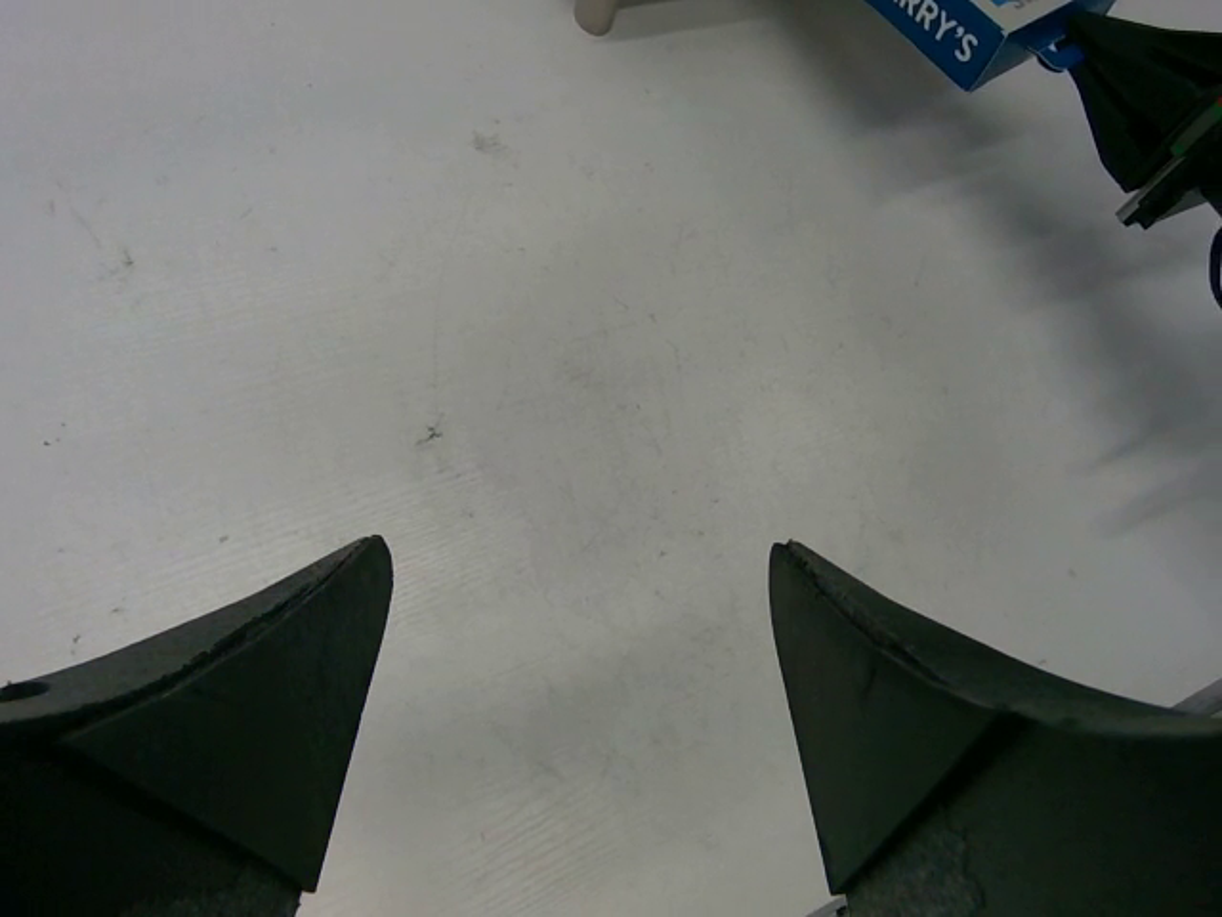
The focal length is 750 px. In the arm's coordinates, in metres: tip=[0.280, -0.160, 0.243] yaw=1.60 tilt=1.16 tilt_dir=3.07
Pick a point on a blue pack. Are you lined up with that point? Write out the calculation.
Blue pack: pixel (978, 39)
Spot straight below the gripper: (493, 621)
Error right in the picture ≈ 0.207 m
Error up in the picture ≈ 0.271 m
Picture right, in the arm's axes = (cos(yaw), sin(yaw)) = (cos(1.60), sin(1.60)) = (-0.029, 1.000)
Picture up, in the arm's axes = (-sin(yaw), cos(yaw)) = (-1.000, -0.029)
Move = error right × picture right + error up × picture up = 0.207 × (-0.029, 1.000) + 0.271 × (-1.000, -0.029) = (-0.277, 0.199) m
Goal = tip + move = (0.280, -0.160) + (-0.277, 0.199) = (0.003, 0.039) m
Length of the move = √((-0.277)² + 0.199²) = 0.341 m
Lined up (within 0.02 m)? 0.341 ≥ 0.02, so no
